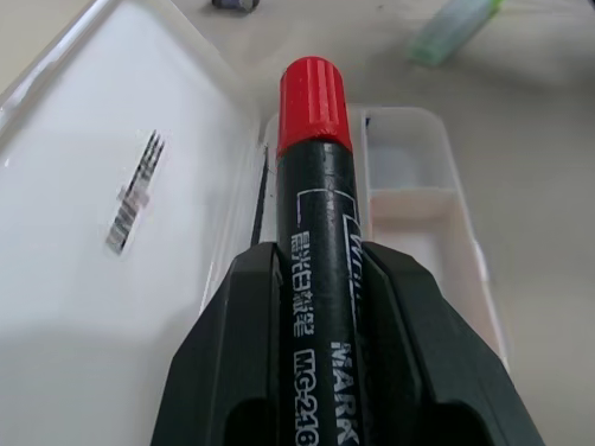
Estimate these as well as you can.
For this image, determine the depth of the point at (32, 174).
Answer:
Roughly 12.0 cm
Guess how far the point at (240, 6) is from the lens.
Answer:
Roughly 33.4 cm
Can you tell how much farther the camera is from the point at (199, 276) than from the point at (295, 129)?
Answer:
Roughly 5.4 cm
What's the camera depth reading for the point at (270, 246)?
Answer:
Roughly 9.1 cm
What's the additional depth of the point at (299, 26) compared with the point at (212, 72)?
Answer:
Roughly 9.1 cm
